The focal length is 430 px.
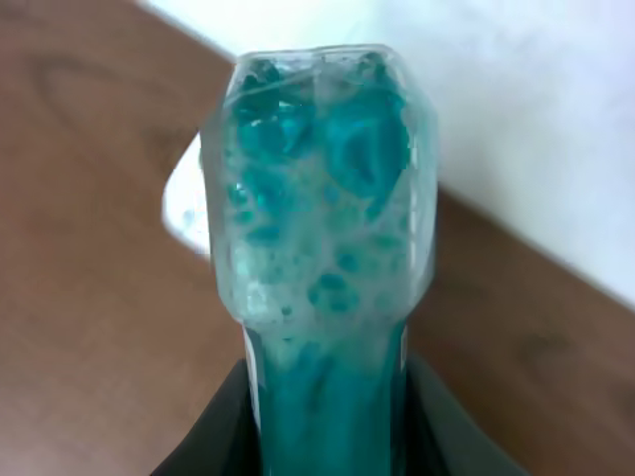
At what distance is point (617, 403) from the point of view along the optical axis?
34.3 cm

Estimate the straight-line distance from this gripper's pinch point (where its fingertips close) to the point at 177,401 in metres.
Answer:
0.21

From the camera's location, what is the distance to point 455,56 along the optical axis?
0.26 m

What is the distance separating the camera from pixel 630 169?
26.1 cm

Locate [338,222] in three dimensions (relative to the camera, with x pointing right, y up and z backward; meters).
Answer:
(0.003, 0.002, -0.069)

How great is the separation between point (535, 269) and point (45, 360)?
0.37 meters

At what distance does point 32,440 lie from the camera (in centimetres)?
24.7

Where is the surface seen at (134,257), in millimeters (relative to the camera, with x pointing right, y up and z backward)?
(-127, -13, -297)

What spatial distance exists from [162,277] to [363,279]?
0.834ft

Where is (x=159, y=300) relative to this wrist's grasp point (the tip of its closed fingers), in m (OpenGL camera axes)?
(-0.107, -0.008, -0.195)

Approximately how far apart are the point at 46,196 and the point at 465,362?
12.86 inches

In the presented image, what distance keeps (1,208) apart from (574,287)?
0.45 m

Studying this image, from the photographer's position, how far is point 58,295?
0.28m

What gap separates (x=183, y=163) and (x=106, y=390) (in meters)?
0.15

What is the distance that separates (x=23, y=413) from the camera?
251 millimetres

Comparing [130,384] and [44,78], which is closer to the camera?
[130,384]

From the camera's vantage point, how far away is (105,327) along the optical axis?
0.909 feet

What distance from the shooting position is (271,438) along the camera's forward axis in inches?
2.96

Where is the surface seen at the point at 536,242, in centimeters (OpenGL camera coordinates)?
(18.4, -0.4, -36.0)

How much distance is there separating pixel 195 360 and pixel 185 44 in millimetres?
264

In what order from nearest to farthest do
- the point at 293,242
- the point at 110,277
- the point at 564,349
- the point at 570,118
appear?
the point at 293,242, the point at 570,118, the point at 110,277, the point at 564,349

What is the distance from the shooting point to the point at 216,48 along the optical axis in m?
0.37

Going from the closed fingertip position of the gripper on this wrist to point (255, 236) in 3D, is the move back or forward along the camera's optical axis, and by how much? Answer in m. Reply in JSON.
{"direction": "back", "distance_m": 0.025}

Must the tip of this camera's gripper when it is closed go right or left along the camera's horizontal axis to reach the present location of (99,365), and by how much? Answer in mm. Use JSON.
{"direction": "left", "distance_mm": 137}

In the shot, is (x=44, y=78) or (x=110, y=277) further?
(x=44, y=78)

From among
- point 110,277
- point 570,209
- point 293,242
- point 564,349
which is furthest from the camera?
point 564,349
